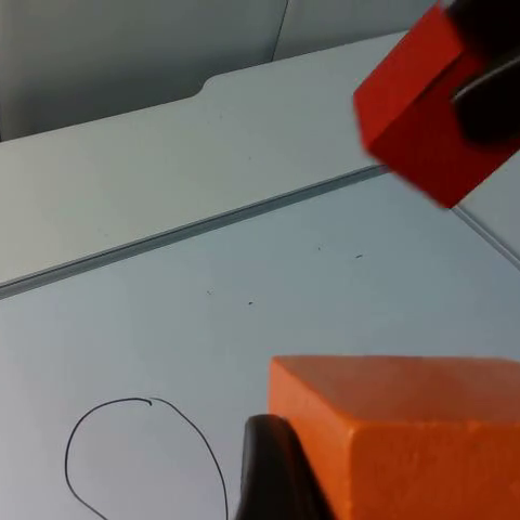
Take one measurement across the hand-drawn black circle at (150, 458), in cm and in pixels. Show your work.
True span ≈ 10.7 cm
Endpoints: (66, 458), (216, 458)
Apparent span = 216 - 66 = 150 px
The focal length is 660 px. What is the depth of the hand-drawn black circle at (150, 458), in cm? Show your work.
Depth = focal length * true span / apparent span = 660 * 10.7 / 150 = 47.1 cm
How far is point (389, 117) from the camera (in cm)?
26.8
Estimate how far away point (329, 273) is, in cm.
63.0
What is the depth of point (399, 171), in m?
0.28
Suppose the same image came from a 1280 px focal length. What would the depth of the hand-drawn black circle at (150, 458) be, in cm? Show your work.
Depth = focal length * true span / apparent span = 1280 * 10.7 / 150 = 91.3 cm
